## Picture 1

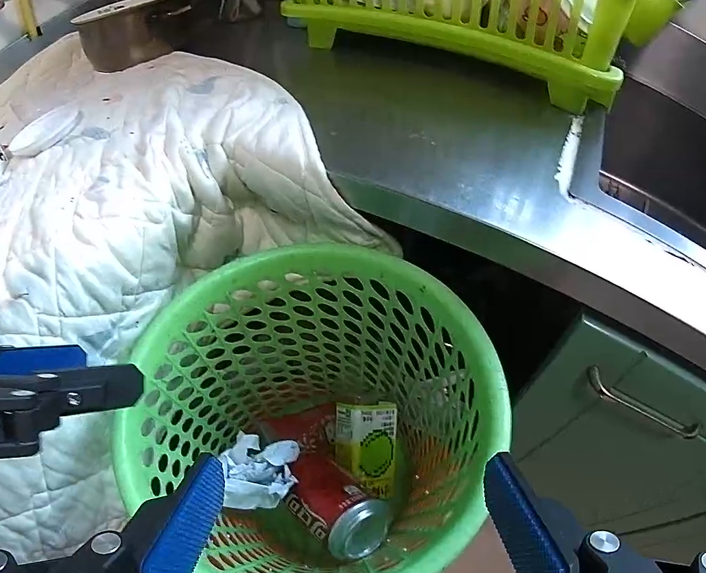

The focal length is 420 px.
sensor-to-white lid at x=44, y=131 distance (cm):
37.7
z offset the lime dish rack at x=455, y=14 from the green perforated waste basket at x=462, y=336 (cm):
6.7
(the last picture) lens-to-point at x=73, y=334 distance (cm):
25.6
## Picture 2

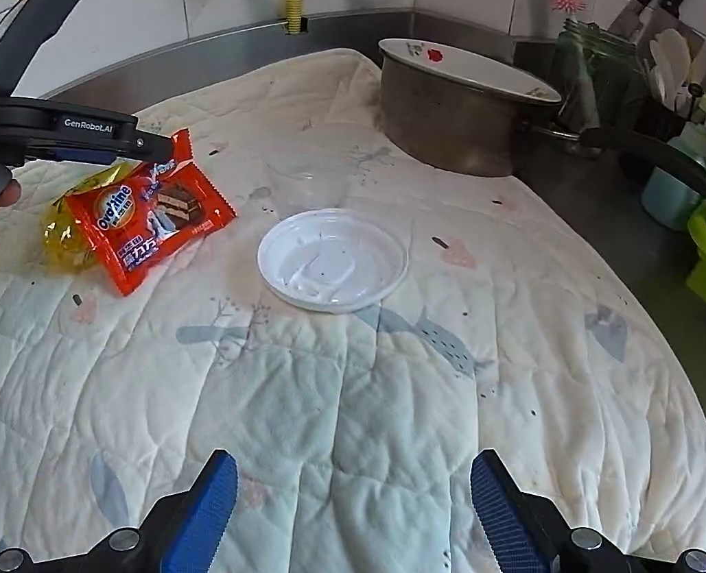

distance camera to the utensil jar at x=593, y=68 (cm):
39.8
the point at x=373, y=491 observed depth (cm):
18.2
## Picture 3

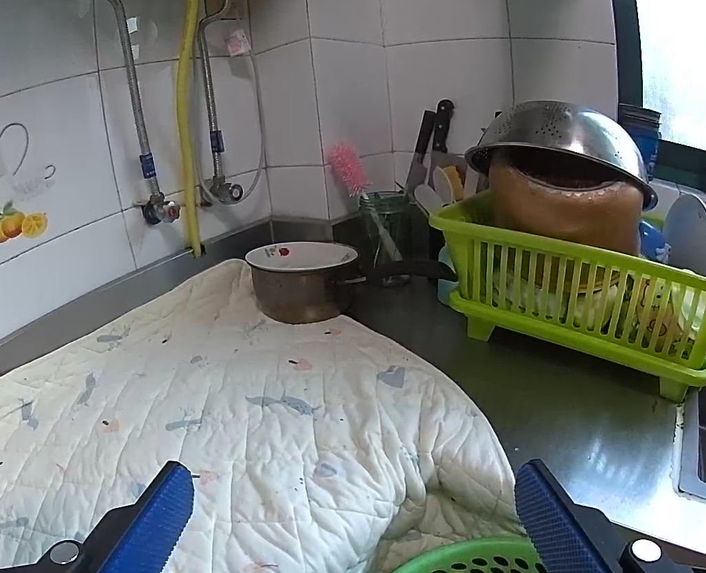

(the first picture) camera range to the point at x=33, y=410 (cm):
10.4
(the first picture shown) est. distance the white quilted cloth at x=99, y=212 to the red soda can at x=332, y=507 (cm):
30.0
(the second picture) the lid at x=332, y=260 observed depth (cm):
28.8
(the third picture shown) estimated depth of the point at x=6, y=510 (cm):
31.4
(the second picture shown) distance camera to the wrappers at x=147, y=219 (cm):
27.1
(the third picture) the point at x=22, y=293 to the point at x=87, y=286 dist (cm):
11.8
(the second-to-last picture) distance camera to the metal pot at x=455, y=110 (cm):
33.7
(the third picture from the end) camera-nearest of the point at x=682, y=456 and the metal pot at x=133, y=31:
point at x=682, y=456
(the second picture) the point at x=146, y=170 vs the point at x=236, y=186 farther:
point at x=236, y=186
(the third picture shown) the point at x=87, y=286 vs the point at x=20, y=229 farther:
point at x=87, y=286
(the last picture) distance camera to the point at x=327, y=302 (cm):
66.5
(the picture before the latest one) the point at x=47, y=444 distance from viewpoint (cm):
18.9
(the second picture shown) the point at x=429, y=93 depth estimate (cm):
33.9
